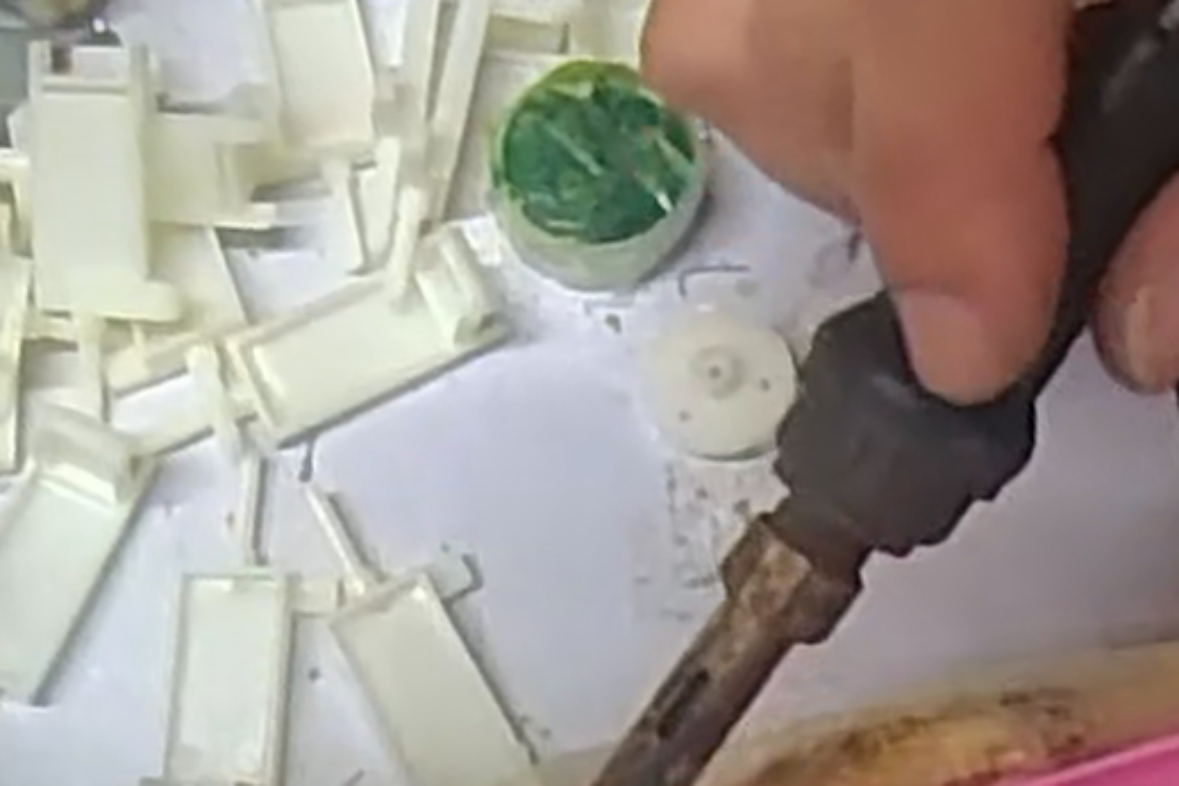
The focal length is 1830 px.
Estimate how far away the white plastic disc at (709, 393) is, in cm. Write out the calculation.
Edge pixels: (718, 307), (718, 462)
Real size: about 2.4 cm
Apparent size = 462 - 307 = 155 px
Distance = focal length * real size / apparent size = 1830 * 2.4 / 155 = 28.3 cm
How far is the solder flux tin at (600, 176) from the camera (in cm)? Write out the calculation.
Edge pixels: (599, 59), (599, 293)
Real size: about 3.7 cm
Apparent size = 293 - 59 = 234 px
Distance = focal length * real size / apparent size = 1830 * 3.7 / 234 = 28.9 cm
